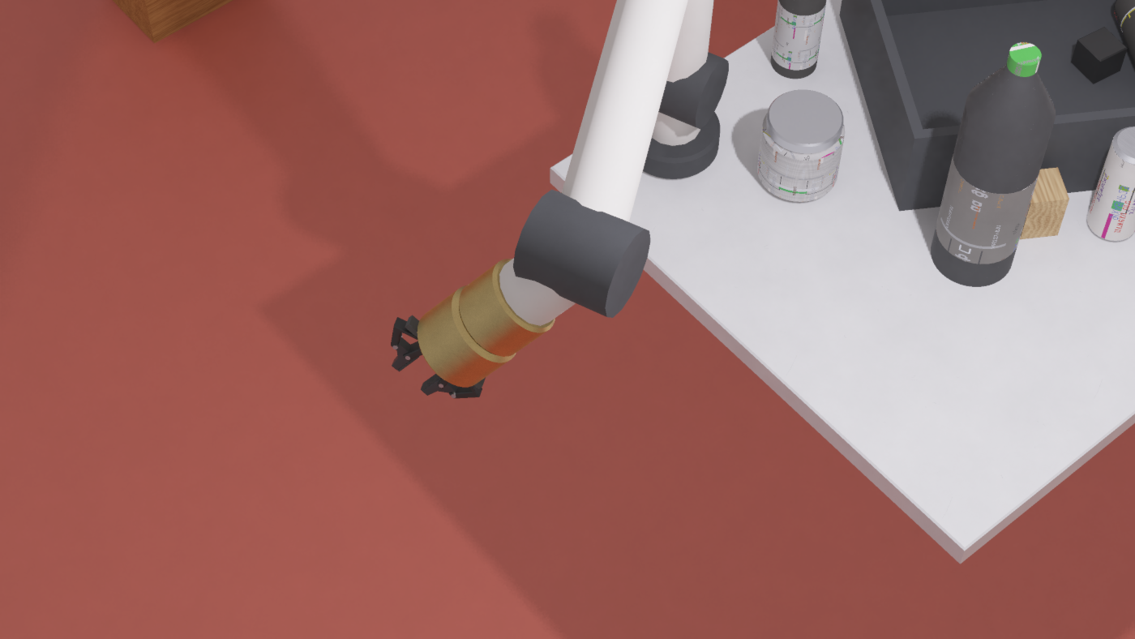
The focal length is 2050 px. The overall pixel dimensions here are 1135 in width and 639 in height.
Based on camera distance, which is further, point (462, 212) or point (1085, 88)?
point (462, 212)

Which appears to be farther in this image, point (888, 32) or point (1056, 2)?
point (1056, 2)

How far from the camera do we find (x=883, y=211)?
223.9 cm

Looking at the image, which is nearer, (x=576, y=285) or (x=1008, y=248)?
(x=576, y=285)

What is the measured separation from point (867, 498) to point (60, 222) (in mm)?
1358

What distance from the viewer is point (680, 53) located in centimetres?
213.4

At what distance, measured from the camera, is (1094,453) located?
2.082 meters

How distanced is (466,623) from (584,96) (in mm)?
1014

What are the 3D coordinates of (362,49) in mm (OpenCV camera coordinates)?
(-353, -465, 3532)

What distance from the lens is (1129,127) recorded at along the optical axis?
84.05 inches

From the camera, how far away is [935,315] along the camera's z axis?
215.7 cm

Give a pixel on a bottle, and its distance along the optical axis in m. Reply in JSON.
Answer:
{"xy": [994, 172], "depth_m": 2.030}

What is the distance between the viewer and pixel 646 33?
1783 mm

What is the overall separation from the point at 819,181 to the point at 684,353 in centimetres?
96.9

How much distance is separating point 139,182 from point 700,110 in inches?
57.01

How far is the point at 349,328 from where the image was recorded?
3.184 metres

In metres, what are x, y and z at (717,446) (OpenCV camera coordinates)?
(0.223, 0.189, 3.060)

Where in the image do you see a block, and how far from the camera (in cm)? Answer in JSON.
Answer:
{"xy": [1046, 206], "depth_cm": 217.6}

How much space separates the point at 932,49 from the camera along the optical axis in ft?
7.803
